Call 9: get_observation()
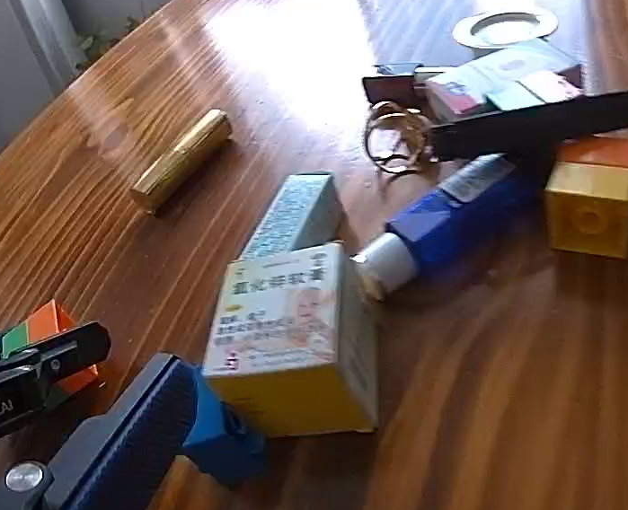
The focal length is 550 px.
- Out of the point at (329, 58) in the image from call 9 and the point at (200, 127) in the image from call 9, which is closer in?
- the point at (200, 127) in the image from call 9
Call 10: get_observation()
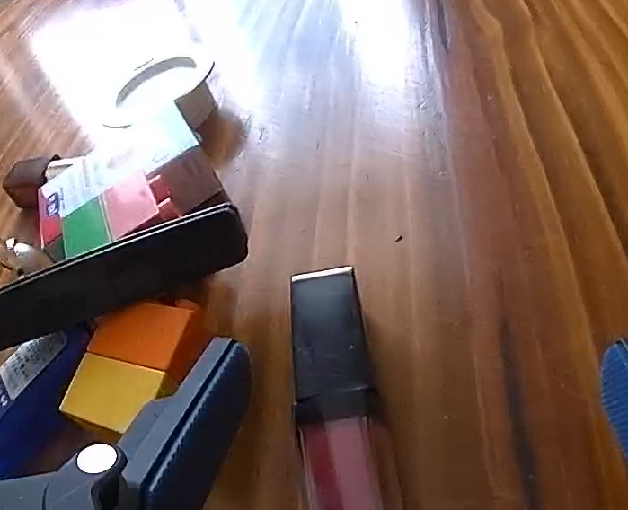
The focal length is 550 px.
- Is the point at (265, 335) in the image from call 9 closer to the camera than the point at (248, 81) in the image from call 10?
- yes
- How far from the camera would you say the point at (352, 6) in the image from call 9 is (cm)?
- about 48.9cm
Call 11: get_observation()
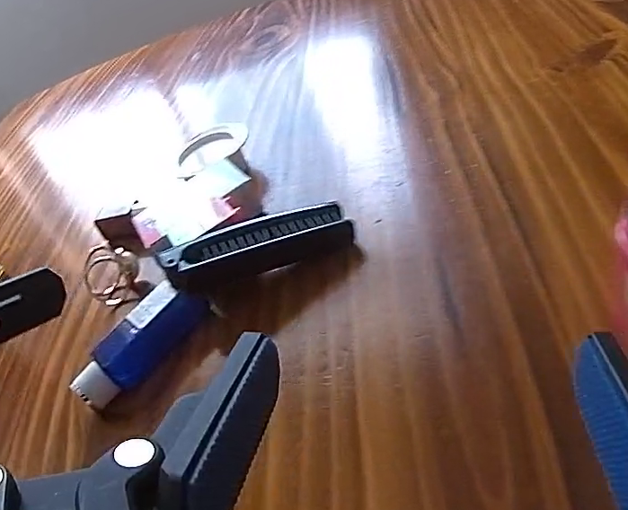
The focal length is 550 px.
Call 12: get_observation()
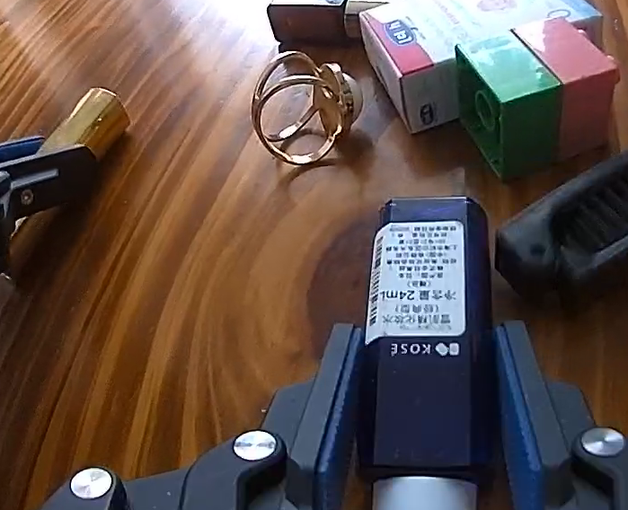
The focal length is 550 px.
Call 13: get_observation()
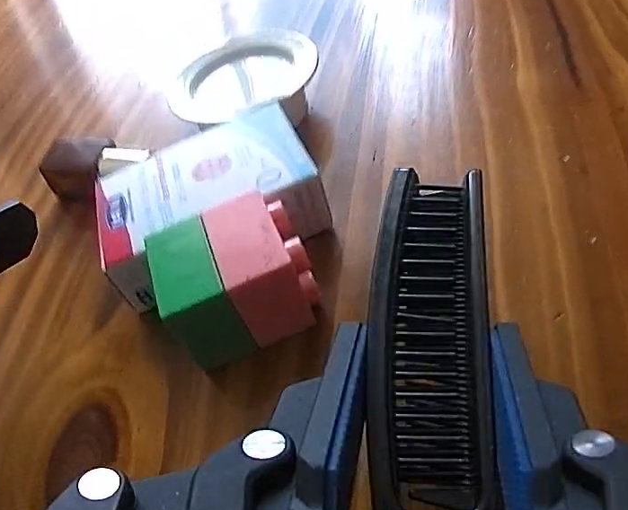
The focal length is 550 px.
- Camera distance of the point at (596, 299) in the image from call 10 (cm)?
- about 14.3cm
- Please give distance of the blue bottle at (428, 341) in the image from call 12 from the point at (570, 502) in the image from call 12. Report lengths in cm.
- about 4.8cm
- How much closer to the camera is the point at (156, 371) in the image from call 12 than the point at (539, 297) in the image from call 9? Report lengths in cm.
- 4.7cm
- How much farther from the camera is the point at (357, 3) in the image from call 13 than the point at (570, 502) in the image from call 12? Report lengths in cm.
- 22.2cm
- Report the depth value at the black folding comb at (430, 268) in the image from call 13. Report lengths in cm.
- about 12.7cm
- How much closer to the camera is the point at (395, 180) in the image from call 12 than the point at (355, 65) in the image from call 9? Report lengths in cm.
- 22.2cm
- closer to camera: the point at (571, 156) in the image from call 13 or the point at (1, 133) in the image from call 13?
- the point at (571, 156) in the image from call 13
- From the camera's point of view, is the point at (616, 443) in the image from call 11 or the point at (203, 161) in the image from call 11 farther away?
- the point at (203, 161) in the image from call 11
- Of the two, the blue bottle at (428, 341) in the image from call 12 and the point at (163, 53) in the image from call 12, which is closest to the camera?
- the blue bottle at (428, 341) in the image from call 12
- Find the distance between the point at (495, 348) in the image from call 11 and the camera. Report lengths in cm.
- about 21.9cm
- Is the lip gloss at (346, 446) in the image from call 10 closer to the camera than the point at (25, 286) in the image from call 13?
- yes
